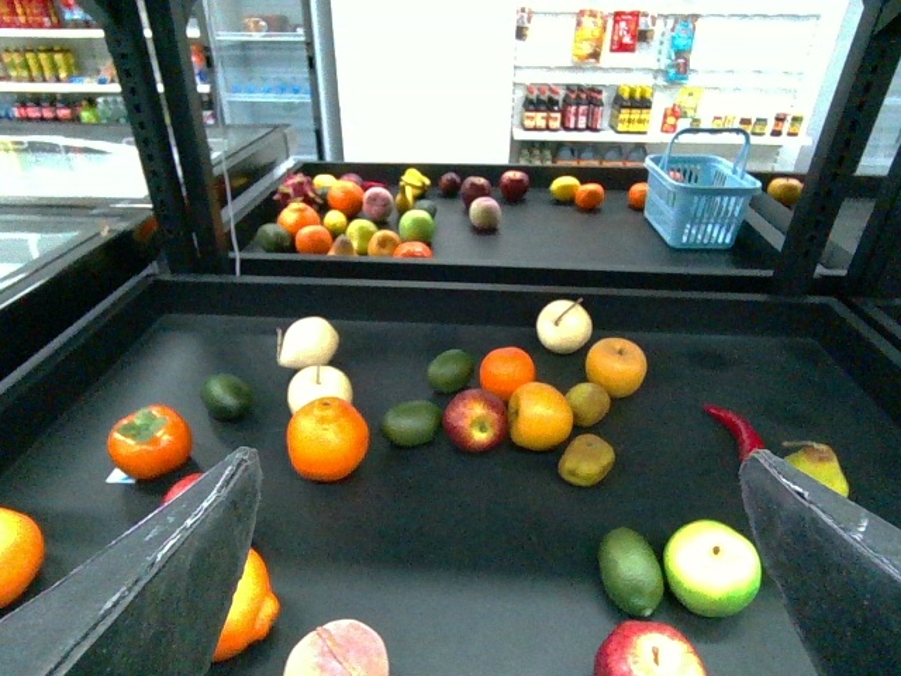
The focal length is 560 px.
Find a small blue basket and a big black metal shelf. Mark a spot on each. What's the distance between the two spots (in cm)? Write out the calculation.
Small blue basket: pixel (700, 197), depth ≈ 132.1 cm
Big black metal shelf: pixel (424, 535), depth ≈ 59.7 cm
Offset across the image ≈ 82.9 cm
Depth offset = 132.1 - 59.7 = 72.4 cm
Distance = √(offset across the image² + depth offset²) = √(82.9² + 72.4²) = 110.1 cm
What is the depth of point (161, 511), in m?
0.079
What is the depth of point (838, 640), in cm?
7.9
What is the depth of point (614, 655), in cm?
43.1
